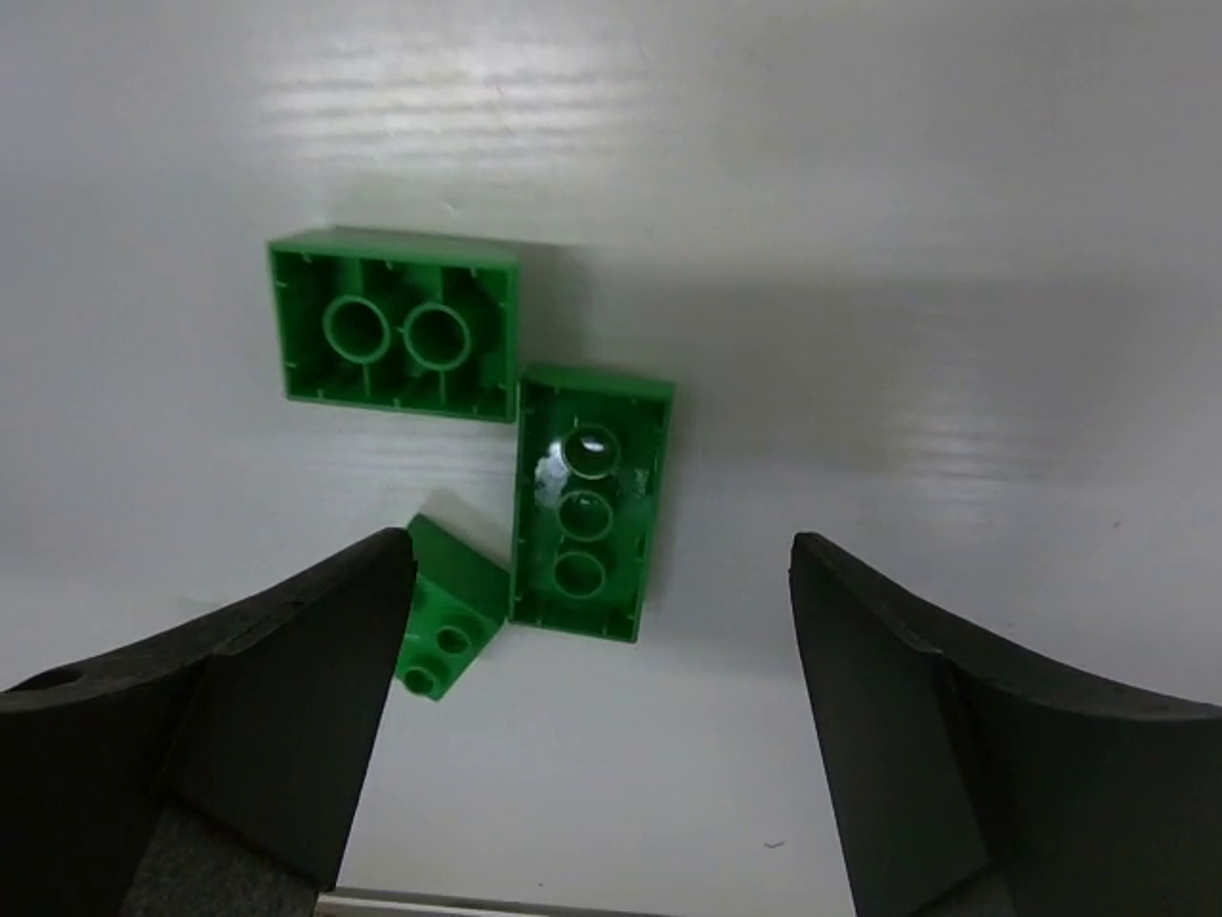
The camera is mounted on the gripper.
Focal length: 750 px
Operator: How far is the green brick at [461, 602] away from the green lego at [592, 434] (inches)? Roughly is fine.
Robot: Approximately 2 inches.
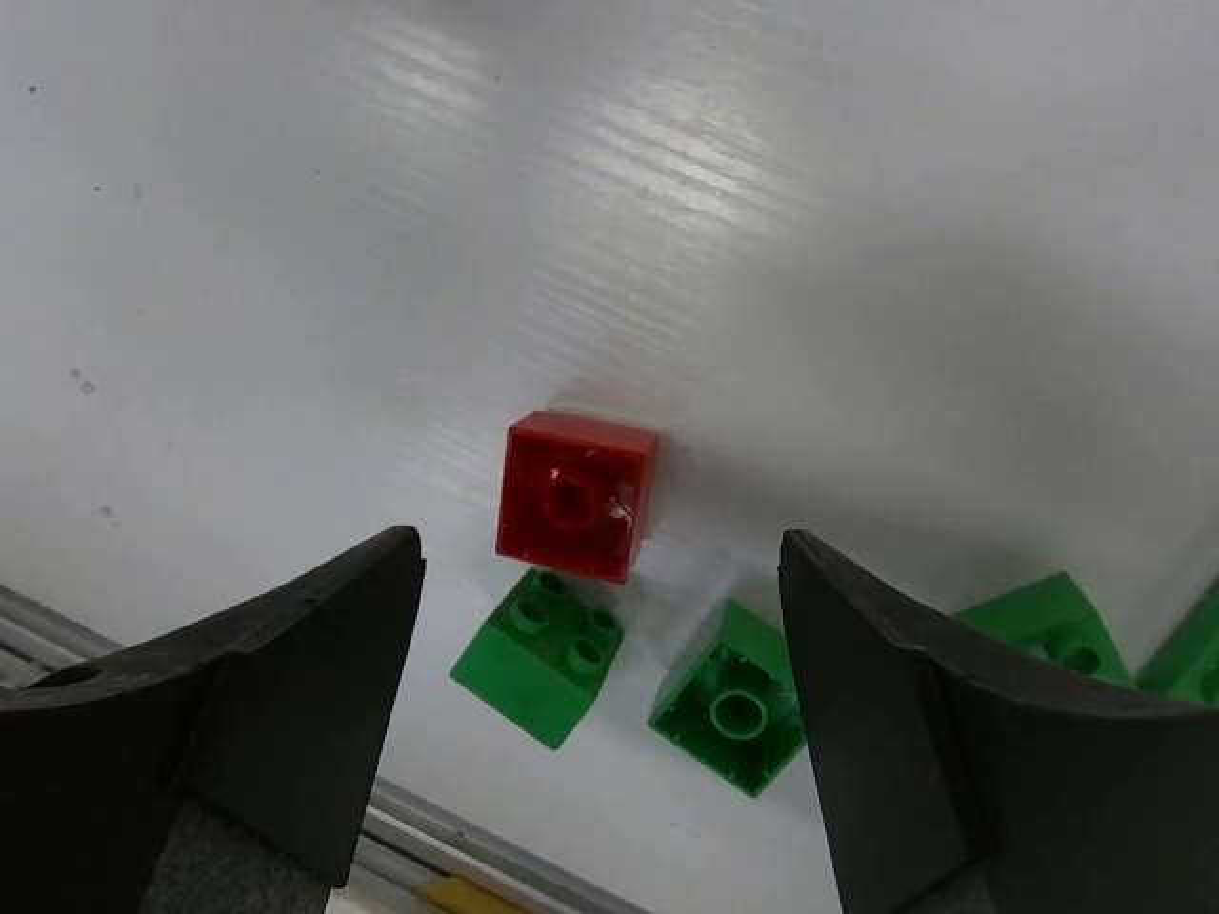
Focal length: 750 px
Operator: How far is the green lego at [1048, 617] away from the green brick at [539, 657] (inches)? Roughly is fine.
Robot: Approximately 4 inches.
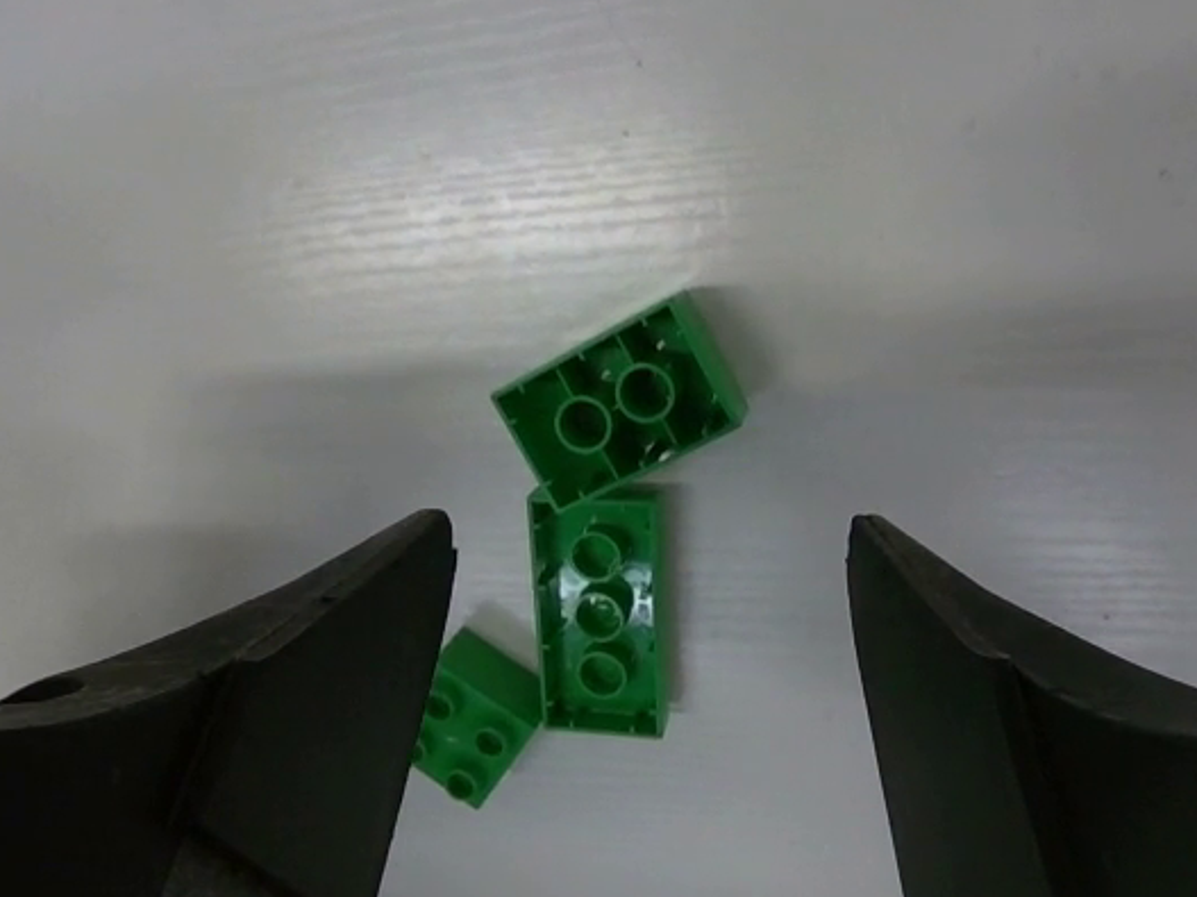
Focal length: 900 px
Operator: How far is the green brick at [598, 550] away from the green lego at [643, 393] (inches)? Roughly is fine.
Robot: Approximately 2 inches.
